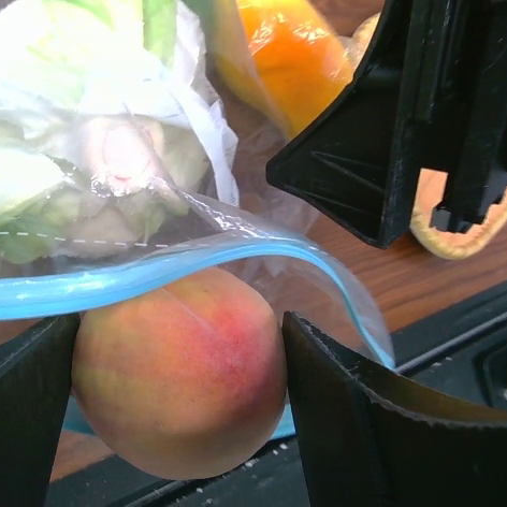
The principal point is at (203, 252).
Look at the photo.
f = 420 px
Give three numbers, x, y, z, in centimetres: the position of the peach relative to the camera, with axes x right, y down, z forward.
(-0.7, 3.0, 11.1)
